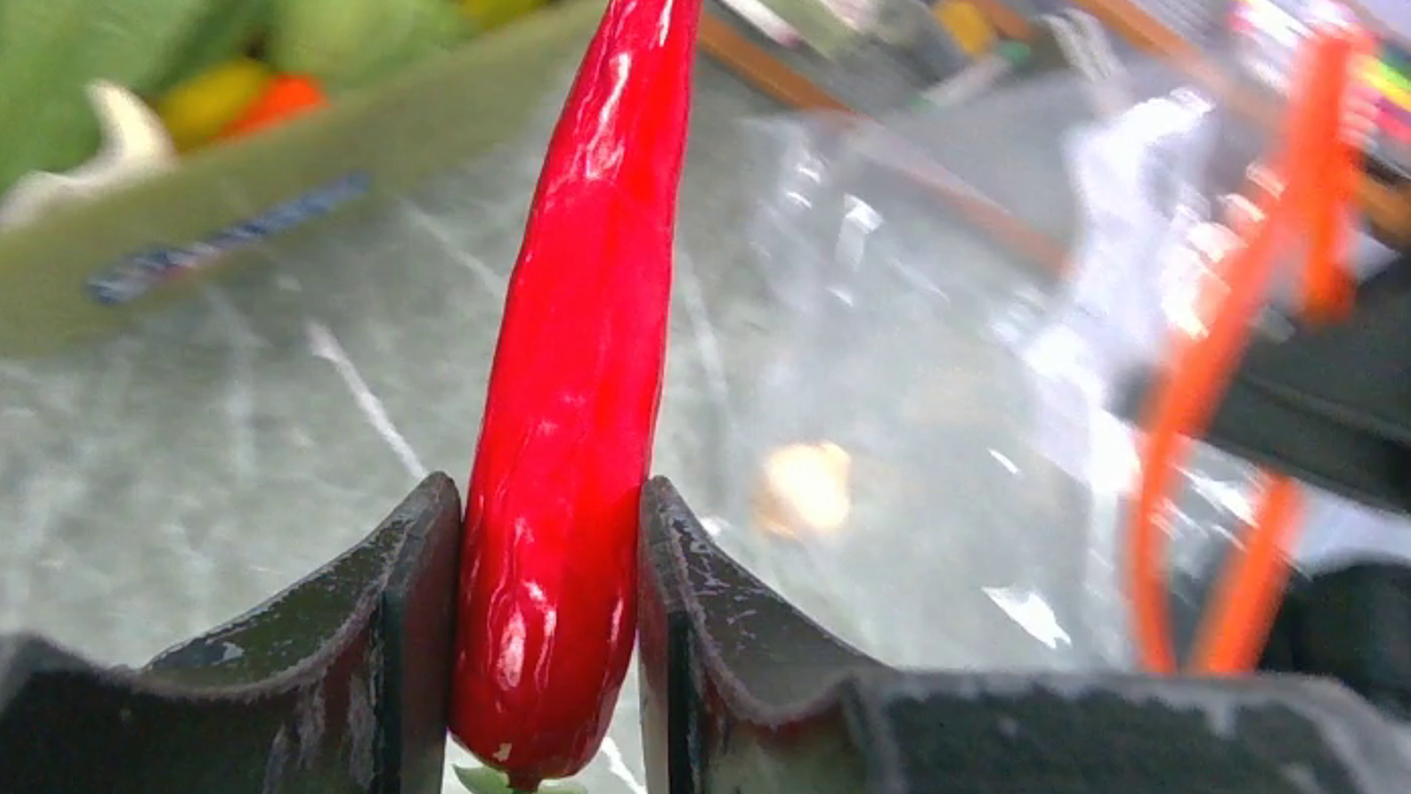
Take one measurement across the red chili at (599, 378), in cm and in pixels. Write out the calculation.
Physical span ≈ 2.8 cm
Opposite edges: (491, 365), (663, 386)
Span in the image = √((663 - 491)² + (386 - 365)²) = 173 px
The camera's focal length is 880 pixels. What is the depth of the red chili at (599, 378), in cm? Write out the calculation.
Distance from the camera = focal length · physical span / span in the image = 880 · 2.8 / 173 = 14.2 cm
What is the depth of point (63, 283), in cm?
31.0
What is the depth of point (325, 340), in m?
0.443
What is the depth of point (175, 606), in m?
0.392
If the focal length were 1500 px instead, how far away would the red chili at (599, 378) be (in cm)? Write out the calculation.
Distance from the camera = focal length · physical span / span in the image = 1500 · 2.8 / 173 = 24.3 cm
